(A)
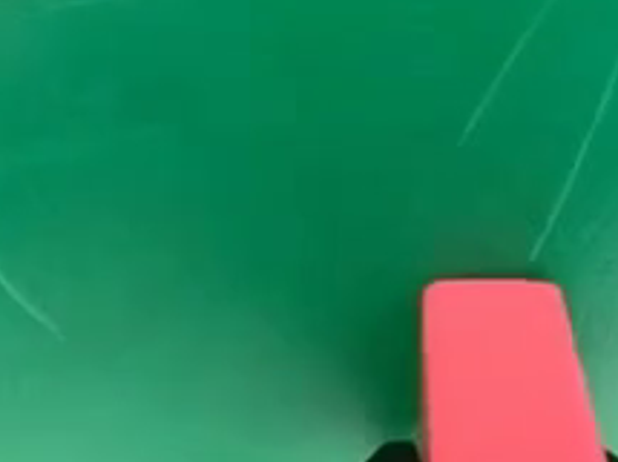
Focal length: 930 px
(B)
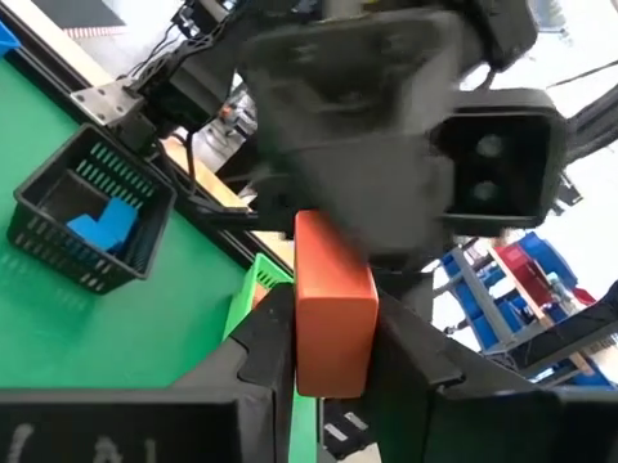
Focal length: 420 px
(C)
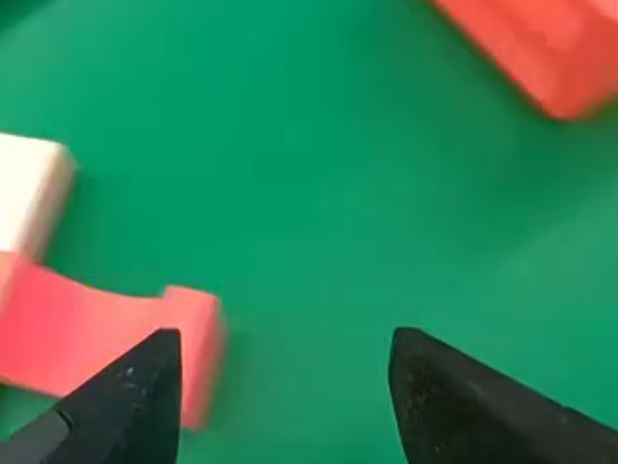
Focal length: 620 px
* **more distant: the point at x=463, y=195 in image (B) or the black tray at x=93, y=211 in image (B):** the black tray at x=93, y=211 in image (B)
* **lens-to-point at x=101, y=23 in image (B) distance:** 113 in
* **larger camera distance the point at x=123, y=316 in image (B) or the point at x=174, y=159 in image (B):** the point at x=174, y=159 in image (B)
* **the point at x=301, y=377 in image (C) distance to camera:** 7 in
